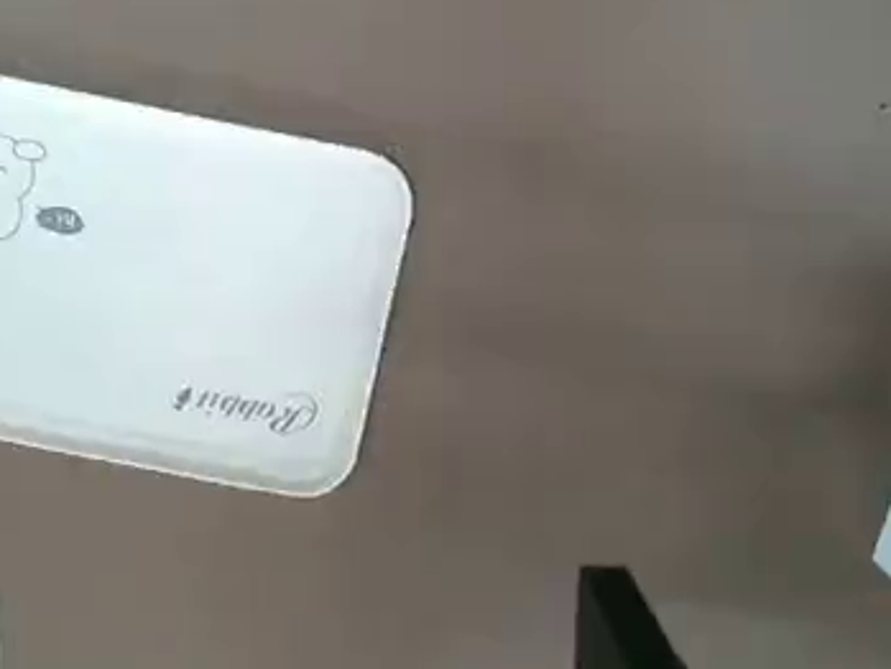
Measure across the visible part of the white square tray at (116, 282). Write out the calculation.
Physical size ~ 22.1 cm
Opposite edges: (89, 456), (160, 111)
Apparent size = sqrt((160 - 89)**2 + (456 - 111)**2) = 352 px
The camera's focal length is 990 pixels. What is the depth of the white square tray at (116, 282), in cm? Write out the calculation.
Distance = focal length * physical size / apparent size = 990 * 22.1 / 352 = 62.2 cm
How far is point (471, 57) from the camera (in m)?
0.573
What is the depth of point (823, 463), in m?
0.630
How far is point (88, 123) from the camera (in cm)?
57.9
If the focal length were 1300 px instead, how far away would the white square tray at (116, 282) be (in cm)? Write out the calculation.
Distance = focal length * physical size / apparent size = 1300 * 22.1 / 352 = 81.6 cm
